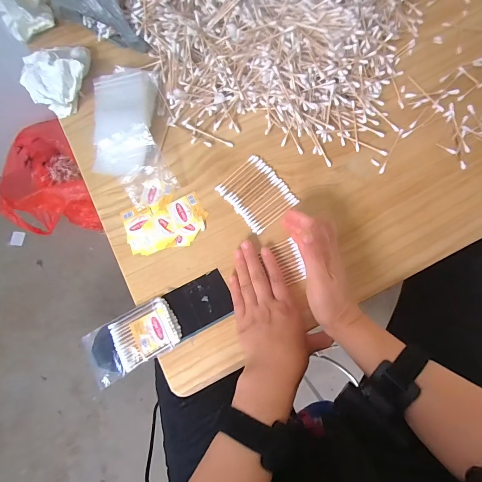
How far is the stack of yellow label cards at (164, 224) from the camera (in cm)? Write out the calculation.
Opposite edges: (125, 233), (207, 213)
Real size ≈ 10.9 cm
Size in pixels = sqrt((207 - 125)^2 + (233 - 213)^2) = 84 px
Focal length ≈ 310 px
Depth = focal length * real size / size in pixels = 310 * 10.9 / 84 = 40.2 cm
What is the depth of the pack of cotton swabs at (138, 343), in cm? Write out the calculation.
Opposite edges: (91, 365), (175, 316)
Real size ≈ 11.5 cm
Size in pixels = sqrt((175 - 91)^2 + (365 - 316)^2) = 97 px
Depth = focal length * real size / size in pixels = 310 * 11.5 / 97 = 36.8 cm
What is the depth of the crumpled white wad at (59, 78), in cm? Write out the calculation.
Opposite edges: (61, 47), (60, 119)
Real size ≈ 10.1 cm
Size in pixels = sqrt((61 - 60)^2 + (119 - 47)^2) = 72 px
Depth = focal length * real size / size in pixels = 310 * 10.1 / 72 = 43.5 cm
